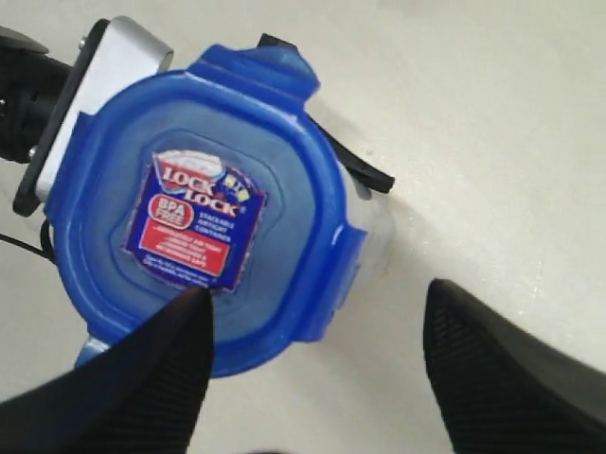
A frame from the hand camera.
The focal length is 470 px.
Kindly provide the distance between pixel [386, 40] and pixel [34, 221]. Measure in mm. Leave out the unit. Answer: 305
Order pixel [418, 124] and pixel [34, 221] by distance to the camera: which is closest? Answer: pixel [418, 124]
What depth would a depth sensor at the camera report for pixel [229, 418] (mm)? Leave out the unit. Answer: 306
Say how far pixel [153, 273] is from pixel [418, 124]. Measure in mm. Leave out the unit. Answer: 210
which of pixel [386, 40] and pixel [153, 273] does the camera see from farther away Answer: pixel [386, 40]
Tell me whether pixel [71, 257] is closer to the camera than pixel [489, 158]. (Y/N) Answer: Y
How distant is pixel [229, 418] from pixel [71, 257] (mm)? Leave out the unit. Answer: 203
